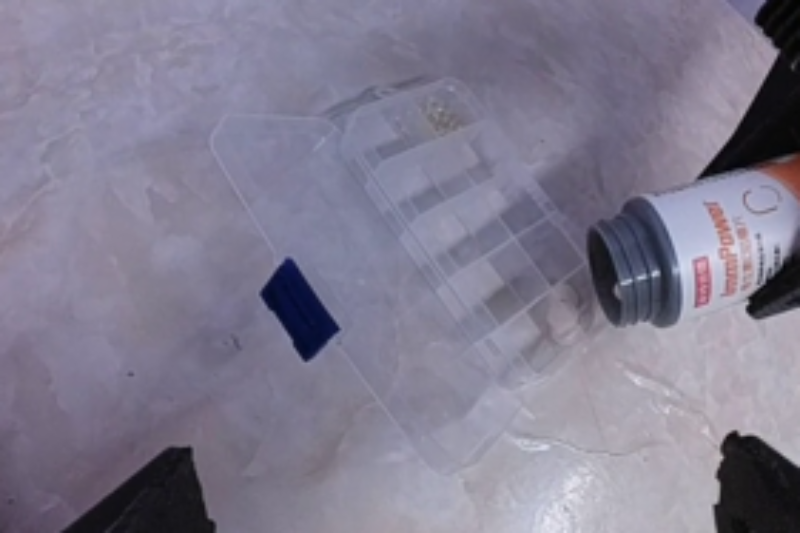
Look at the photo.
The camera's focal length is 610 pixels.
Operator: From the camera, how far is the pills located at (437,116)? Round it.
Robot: about 0.28 m
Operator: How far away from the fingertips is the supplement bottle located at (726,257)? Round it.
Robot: about 0.14 m
